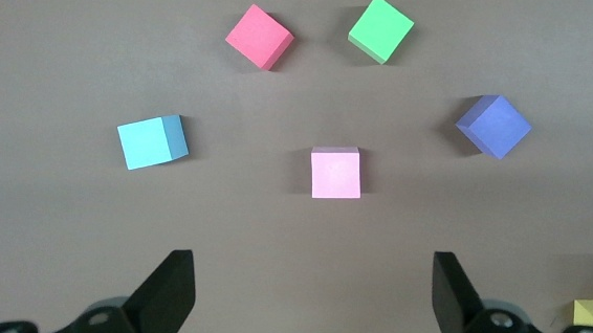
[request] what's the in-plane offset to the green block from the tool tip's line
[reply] 64 millimeters to the right / 148 millimeters up.
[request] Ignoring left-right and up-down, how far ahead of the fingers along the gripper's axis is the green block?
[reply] Approx. 363 millimeters.
